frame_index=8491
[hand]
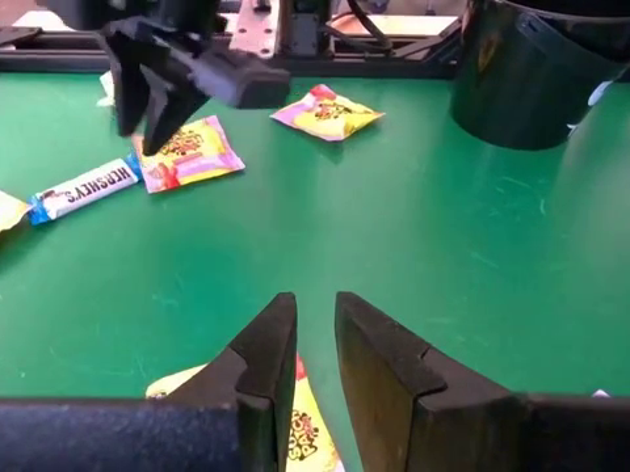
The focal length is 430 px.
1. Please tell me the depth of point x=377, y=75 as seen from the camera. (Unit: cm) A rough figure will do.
47 centimetres
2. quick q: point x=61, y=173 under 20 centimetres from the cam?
no
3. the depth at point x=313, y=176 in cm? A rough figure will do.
35 centimetres
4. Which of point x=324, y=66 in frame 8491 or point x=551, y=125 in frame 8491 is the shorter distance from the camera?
point x=551, y=125 in frame 8491
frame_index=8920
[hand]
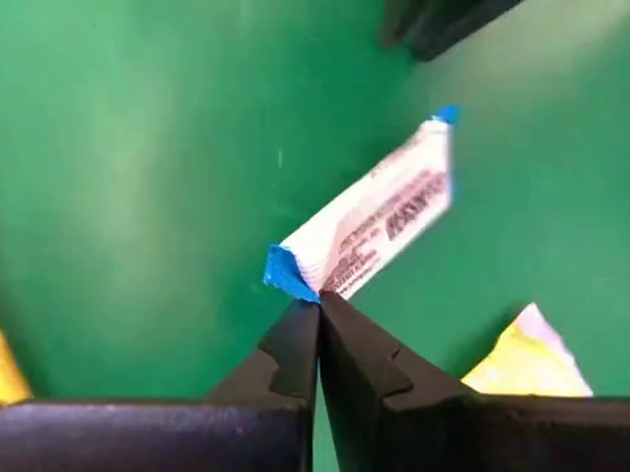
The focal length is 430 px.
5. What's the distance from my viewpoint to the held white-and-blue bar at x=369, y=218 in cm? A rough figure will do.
12 centimetres
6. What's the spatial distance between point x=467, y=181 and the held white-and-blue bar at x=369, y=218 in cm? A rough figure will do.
6 centimetres
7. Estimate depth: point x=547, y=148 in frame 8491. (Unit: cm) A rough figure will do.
39 centimetres
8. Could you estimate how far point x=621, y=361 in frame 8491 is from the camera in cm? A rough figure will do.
25 centimetres
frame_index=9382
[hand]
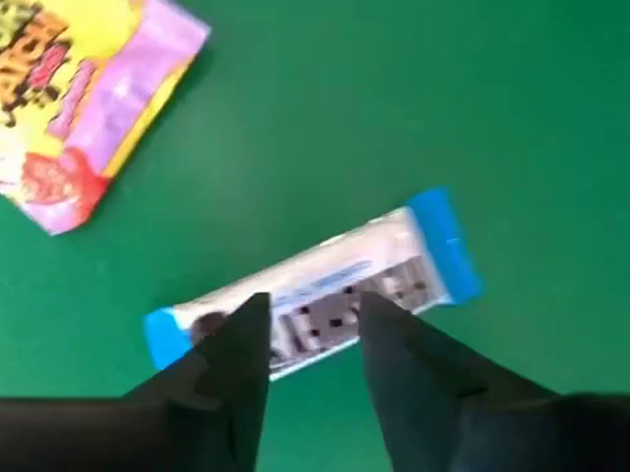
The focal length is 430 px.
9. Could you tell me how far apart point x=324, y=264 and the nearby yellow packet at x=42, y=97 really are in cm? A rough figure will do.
10 centimetres
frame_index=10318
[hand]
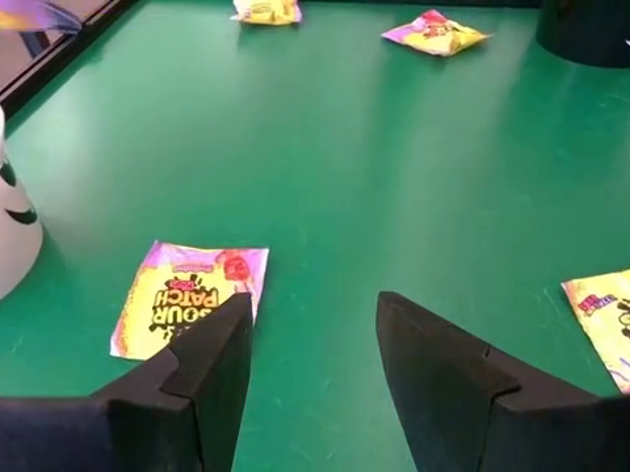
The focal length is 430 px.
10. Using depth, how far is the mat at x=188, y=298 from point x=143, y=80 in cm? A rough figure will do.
28 centimetres
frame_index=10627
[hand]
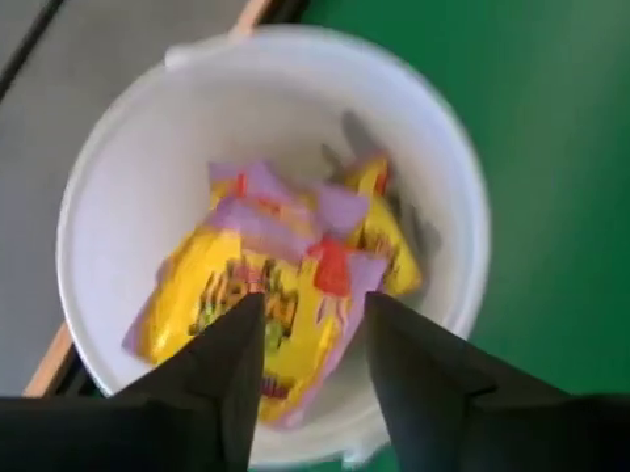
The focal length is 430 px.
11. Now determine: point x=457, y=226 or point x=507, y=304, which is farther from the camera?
point x=507, y=304
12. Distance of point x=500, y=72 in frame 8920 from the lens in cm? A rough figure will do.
19 centimetres
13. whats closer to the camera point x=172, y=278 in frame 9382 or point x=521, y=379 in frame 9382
point x=521, y=379 in frame 9382
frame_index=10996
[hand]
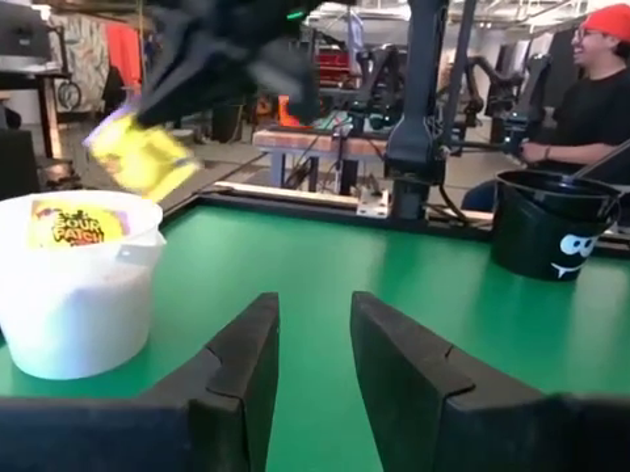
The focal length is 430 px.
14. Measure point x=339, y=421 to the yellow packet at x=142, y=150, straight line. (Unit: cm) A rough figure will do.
24 centimetres
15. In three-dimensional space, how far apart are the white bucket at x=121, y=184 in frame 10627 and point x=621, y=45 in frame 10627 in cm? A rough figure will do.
29 centimetres
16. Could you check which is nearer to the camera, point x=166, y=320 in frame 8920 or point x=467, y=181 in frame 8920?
point x=166, y=320 in frame 8920
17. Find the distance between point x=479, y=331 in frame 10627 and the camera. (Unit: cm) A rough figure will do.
23 centimetres
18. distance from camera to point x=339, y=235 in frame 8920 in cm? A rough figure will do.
11 centimetres
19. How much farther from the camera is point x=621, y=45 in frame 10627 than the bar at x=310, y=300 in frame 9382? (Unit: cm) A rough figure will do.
14 centimetres
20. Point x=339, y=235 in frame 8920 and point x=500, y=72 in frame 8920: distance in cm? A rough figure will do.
13 centimetres
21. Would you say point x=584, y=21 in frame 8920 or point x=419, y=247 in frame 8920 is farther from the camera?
point x=584, y=21 in frame 8920
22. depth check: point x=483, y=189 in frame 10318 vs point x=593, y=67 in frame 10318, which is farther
point x=593, y=67 in frame 10318
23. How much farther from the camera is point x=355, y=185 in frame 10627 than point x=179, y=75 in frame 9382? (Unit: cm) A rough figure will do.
6 centimetres
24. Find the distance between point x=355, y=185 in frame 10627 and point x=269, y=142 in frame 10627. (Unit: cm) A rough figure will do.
4 centimetres
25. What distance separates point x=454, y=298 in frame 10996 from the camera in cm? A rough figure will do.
50 centimetres
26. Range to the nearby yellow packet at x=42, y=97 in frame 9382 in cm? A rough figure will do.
12 centimetres
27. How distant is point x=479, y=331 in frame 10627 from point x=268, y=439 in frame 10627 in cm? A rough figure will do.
14 centimetres
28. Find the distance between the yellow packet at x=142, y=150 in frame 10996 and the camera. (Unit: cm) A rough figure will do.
29 centimetres
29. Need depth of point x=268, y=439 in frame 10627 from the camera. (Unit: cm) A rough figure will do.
13 centimetres
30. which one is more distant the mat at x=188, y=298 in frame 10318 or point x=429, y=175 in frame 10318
point x=429, y=175 in frame 10318
